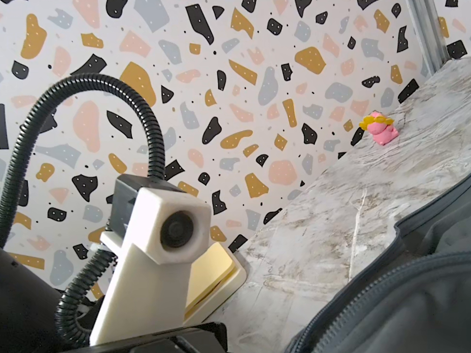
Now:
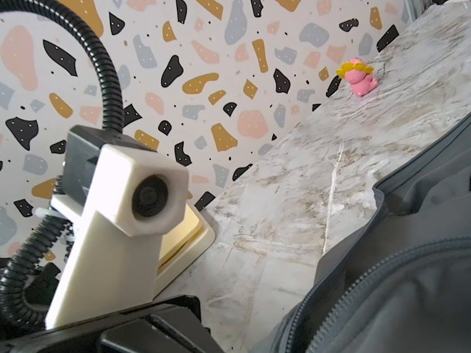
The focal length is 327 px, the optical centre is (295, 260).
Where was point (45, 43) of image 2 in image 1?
[108, 113]
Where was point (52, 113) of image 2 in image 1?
[110, 169]
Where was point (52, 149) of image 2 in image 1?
[108, 200]
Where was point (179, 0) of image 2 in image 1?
[220, 72]
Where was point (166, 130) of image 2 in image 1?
[205, 181]
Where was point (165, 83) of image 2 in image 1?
[205, 141]
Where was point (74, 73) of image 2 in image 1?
[130, 136]
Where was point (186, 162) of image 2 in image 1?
[222, 208]
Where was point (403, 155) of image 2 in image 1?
[423, 199]
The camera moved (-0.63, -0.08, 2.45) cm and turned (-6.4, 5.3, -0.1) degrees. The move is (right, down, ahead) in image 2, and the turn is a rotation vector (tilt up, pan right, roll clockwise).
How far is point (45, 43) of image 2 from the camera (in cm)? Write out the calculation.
In image 1: (108, 113)
Lens distortion: small, but non-square pixels can throw off triangulation
Estimated depth: about 46.9 cm
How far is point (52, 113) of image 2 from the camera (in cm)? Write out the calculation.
In image 1: (110, 169)
Lens distortion: small, but non-square pixels can throw off triangulation
Estimated depth: about 50.4 cm
